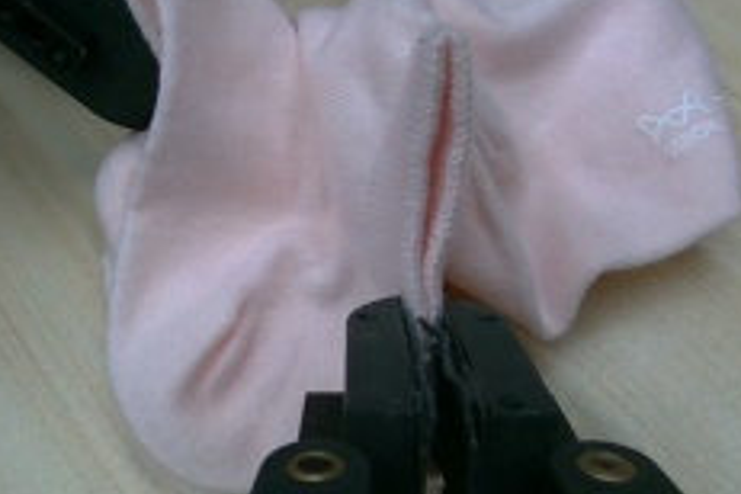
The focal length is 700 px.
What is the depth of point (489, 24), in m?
0.114
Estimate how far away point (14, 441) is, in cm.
13.4
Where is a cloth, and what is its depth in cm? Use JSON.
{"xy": [460, 133], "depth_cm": 9.1}
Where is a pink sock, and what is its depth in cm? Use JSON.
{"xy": [280, 194], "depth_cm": 11.5}
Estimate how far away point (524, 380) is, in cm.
7.8
